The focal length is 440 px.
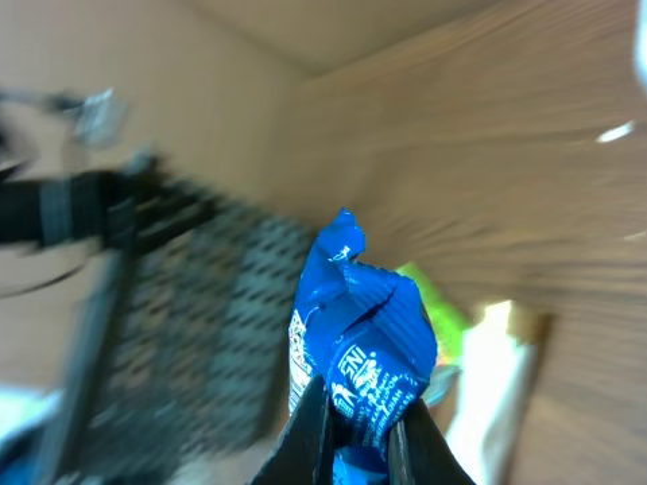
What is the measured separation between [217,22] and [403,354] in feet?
3.279

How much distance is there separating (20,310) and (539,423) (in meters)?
0.904

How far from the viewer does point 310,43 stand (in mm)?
792

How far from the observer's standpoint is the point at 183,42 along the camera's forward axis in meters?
0.905

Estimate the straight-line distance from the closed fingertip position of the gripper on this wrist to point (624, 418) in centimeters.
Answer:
26.3

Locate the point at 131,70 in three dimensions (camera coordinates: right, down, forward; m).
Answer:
(-0.369, -0.333, 0.874)

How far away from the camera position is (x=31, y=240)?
0.367m

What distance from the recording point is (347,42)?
0.727m

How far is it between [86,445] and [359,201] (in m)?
0.445

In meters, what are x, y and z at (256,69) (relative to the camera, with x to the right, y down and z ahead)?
(-0.145, -0.384, 0.981)

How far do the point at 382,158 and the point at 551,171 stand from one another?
0.899 ft

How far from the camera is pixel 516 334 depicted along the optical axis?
30.9 cm

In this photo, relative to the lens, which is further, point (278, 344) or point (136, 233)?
point (278, 344)

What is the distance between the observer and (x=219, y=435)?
0.611 metres

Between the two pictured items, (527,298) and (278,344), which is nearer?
(527,298)

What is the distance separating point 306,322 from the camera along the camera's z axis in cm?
9.6

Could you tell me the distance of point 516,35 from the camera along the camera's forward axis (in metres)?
0.435

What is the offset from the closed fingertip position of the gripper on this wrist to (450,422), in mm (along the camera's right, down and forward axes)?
(106, 126, 287)

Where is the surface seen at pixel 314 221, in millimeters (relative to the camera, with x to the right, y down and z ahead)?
(-13, -35, 730)

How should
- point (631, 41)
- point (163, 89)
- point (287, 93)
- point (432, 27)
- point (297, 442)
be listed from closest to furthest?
point (297, 442), point (631, 41), point (432, 27), point (163, 89), point (287, 93)

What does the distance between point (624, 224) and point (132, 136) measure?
2.843ft

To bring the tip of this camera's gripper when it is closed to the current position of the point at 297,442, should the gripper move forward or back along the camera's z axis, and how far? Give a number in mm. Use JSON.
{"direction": "back", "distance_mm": 29}

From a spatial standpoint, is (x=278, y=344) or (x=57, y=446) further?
(x=278, y=344)

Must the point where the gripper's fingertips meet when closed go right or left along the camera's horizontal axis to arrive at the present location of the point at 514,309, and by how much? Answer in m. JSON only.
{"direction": "right", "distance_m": 0.133}

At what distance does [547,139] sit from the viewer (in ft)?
1.213

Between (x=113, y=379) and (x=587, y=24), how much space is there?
610mm

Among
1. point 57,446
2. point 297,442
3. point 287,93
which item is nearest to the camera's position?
point 297,442
